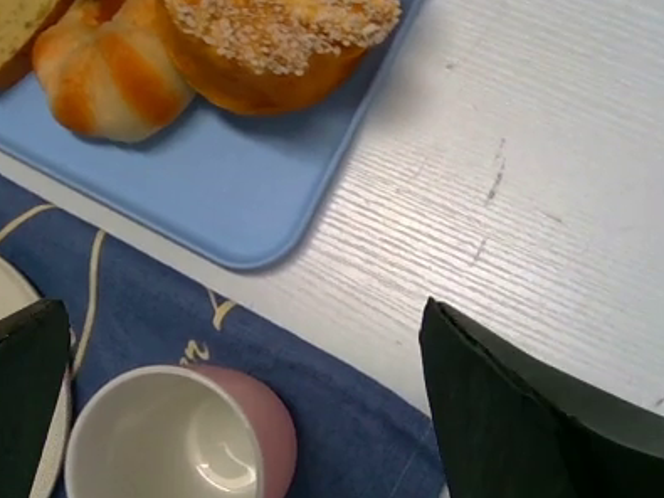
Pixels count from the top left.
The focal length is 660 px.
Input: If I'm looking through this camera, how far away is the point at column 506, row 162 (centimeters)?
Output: Around 34.4 centimeters.
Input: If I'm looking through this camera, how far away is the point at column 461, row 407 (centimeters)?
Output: Around 12.7 centimeters.
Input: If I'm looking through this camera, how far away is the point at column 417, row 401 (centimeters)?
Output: Around 33.3 centimeters.
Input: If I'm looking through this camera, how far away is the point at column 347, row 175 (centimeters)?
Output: Around 35.7 centimeters.
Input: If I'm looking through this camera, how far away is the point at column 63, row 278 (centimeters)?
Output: Around 37.1 centimeters.
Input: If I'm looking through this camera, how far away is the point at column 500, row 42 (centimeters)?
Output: Around 35.4 centimeters.
